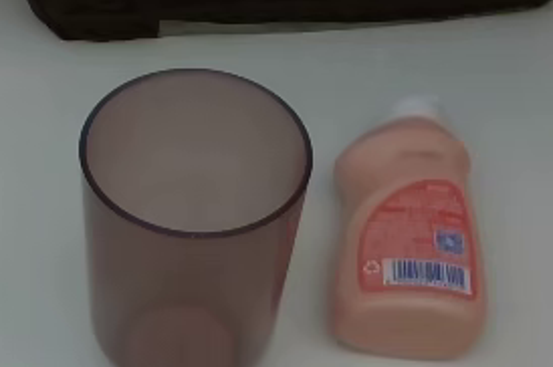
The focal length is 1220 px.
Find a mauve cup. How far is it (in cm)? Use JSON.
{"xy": [194, 156], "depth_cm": 37.5}
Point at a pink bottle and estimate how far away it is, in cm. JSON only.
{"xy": [408, 293], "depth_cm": 41.5}
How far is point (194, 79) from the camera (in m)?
0.375
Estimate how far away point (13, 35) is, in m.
0.527
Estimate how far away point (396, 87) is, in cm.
52.1
